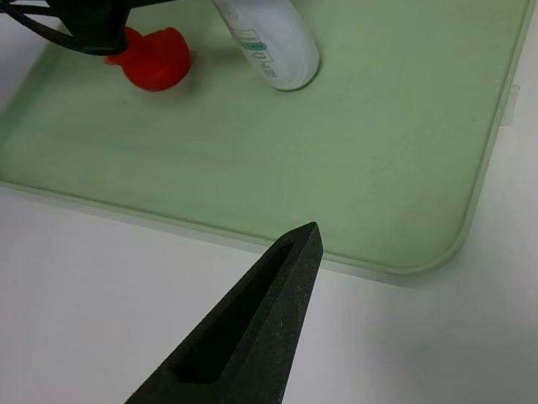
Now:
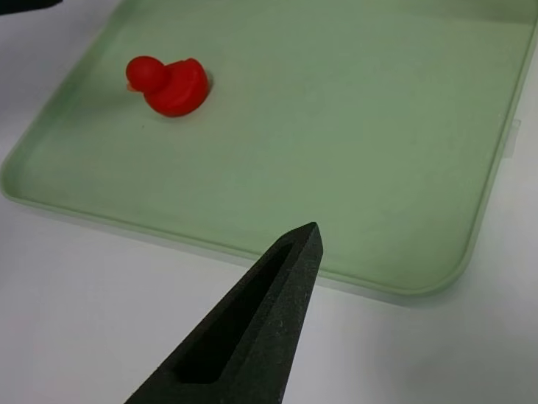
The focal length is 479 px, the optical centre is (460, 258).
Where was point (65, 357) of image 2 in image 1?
[60, 344]
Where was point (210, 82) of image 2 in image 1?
[192, 54]
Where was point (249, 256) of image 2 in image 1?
[244, 239]
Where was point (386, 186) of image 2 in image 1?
[379, 159]
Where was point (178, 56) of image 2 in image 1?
[156, 25]
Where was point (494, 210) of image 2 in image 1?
[492, 183]
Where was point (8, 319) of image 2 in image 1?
[0, 306]
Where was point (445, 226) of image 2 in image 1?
[441, 201]
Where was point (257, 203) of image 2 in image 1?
[247, 181]
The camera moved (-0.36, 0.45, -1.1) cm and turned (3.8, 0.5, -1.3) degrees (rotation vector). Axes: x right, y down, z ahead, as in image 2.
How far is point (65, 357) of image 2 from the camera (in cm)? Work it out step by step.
Match in image 1: (60, 344)
Lens distortion: too large to triangulate
Depth ≈ 30.3 cm
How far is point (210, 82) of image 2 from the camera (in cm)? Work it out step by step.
Match in image 1: (192, 54)
Lens distortion: small
Without the rotation = (192, 54) rotated by (-3.8, -0.5, 1.3) degrees = (198, 84)
Parallax in x = 198 - 210 = -12 px
Pixels from centre = 198 - 460 = -262 px
Depth = (focal length · move right - pixels from centre · move ahead) / parallax = (479 · (-0.36) - (-262) · (-1.1)) / (-12) = (-172.44 - 288.2) / (-12) = -460.64 / (-12) = 38.4 cm
